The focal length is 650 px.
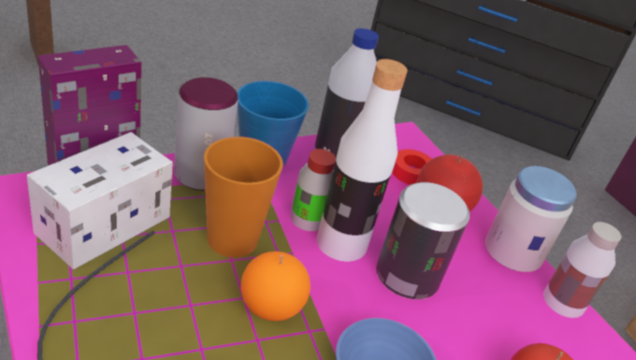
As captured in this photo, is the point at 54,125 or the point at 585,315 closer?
the point at 54,125

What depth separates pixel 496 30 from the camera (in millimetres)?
2221

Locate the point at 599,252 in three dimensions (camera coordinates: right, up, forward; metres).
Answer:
(0.294, -0.075, 0.674)

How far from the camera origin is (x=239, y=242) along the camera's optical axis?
0.685m

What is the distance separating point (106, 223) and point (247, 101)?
0.262 m

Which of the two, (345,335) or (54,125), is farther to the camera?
(54,125)

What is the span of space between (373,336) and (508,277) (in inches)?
8.36

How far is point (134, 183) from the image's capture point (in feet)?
2.141

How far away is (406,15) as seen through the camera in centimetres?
232.4

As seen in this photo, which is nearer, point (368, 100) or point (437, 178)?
point (368, 100)

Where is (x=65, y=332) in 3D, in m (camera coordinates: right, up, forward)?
(-0.230, -0.138, 0.589)

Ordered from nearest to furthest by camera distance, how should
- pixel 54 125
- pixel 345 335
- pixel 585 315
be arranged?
pixel 345 335
pixel 54 125
pixel 585 315

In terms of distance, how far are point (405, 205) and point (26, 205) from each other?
0.409m

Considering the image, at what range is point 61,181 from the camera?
0.628 metres

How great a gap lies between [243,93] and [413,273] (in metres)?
0.318

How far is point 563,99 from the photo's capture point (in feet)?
7.373

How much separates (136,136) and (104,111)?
0.149 ft

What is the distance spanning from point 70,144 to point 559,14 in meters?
1.807

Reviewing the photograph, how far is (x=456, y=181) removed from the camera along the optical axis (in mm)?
774

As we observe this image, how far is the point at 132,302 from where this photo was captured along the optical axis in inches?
24.76

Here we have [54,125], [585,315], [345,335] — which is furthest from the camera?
[585,315]

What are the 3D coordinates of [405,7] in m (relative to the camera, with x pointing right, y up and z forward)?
(0.312, 0.617, 2.310)

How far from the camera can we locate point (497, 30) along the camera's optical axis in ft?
7.282
